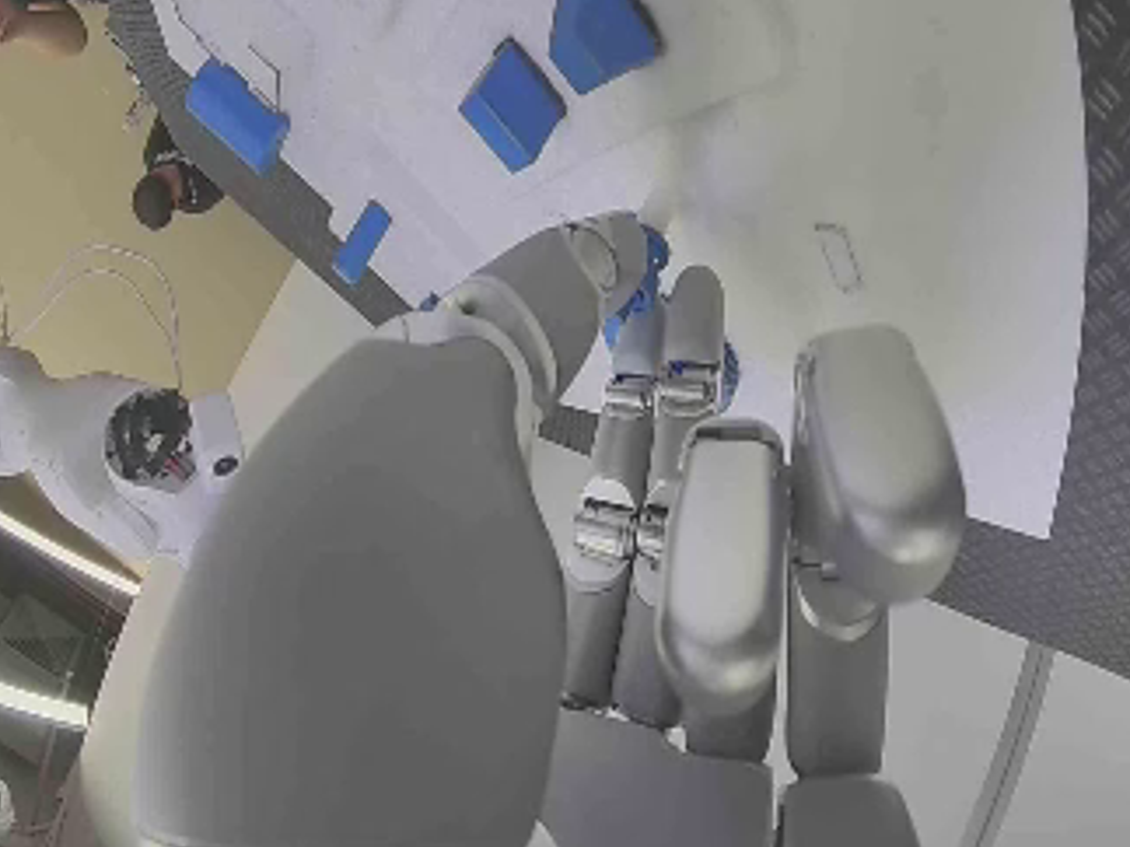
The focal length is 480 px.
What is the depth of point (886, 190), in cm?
8.2
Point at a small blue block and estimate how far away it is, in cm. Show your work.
Pixel: (512, 106)
Endpoints: (480, 74), (545, 139)
Size in pixels = √((545 − 480)² + (139 − 74)²) = 92 px
Physical size ≈ 2.1 cm
Distance from the camera = focal length × physical size ÷ size in pixels = 480 × 2.1 ÷ 92 = 11.0 cm
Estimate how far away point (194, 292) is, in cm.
205.8
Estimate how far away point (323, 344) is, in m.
1.714
